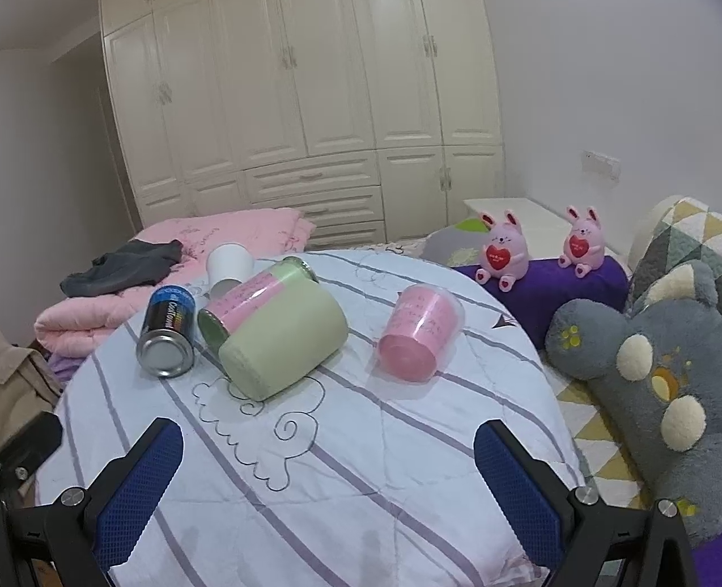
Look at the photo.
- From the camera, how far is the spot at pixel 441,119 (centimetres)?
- 184.7cm
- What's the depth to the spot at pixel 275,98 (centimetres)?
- 175.2cm
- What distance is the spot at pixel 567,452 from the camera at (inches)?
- 9.3in
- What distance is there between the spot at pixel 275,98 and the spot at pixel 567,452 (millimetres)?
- 2074mm
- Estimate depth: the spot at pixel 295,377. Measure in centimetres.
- 29.3cm
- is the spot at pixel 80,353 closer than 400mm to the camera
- no
